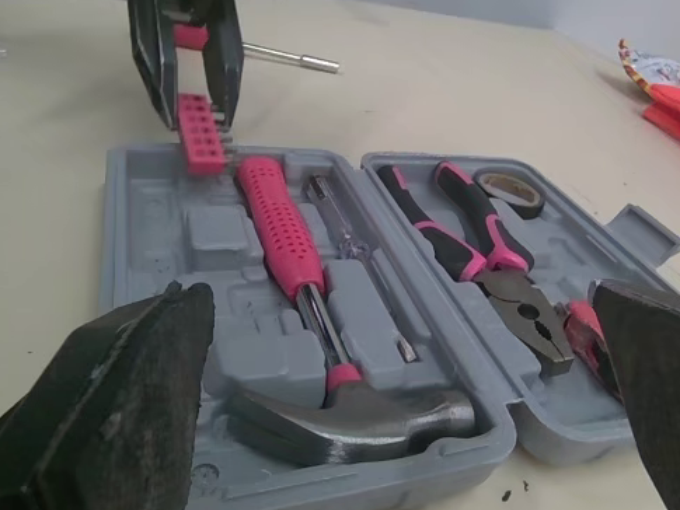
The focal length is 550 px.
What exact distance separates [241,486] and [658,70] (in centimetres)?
73.4

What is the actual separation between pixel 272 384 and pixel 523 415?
8.2 centimetres

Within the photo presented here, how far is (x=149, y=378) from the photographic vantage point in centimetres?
7.1

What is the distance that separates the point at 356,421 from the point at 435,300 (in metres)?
0.067

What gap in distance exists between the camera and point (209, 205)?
0.832 feet

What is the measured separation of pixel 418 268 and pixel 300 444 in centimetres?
9.8

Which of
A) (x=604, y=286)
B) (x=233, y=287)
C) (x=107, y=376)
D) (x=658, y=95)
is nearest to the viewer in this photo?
(x=107, y=376)

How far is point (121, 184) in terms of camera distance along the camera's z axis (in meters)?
0.234

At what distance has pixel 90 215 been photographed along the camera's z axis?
238 mm

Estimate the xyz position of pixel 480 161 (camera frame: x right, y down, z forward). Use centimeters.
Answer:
(8.6, -5.8, 33.6)

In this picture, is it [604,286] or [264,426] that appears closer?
[604,286]

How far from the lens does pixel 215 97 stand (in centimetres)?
28.3

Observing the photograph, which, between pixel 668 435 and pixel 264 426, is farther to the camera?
pixel 264 426

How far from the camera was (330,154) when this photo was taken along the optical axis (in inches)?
11.58

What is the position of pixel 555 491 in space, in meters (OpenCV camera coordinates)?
(0.069, 0.076, 0.174)

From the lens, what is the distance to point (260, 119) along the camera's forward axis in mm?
357

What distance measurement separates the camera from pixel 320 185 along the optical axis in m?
0.276

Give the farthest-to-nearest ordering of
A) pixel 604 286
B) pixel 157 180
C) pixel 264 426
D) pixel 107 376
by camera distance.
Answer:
pixel 157 180 → pixel 264 426 → pixel 604 286 → pixel 107 376

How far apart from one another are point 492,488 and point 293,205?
14.6 cm

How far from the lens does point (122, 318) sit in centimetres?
7.5

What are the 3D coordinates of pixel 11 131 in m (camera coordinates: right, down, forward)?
(-0.165, -0.063, 0.281)

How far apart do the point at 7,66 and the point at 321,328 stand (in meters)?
0.291

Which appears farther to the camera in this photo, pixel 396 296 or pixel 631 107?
pixel 631 107
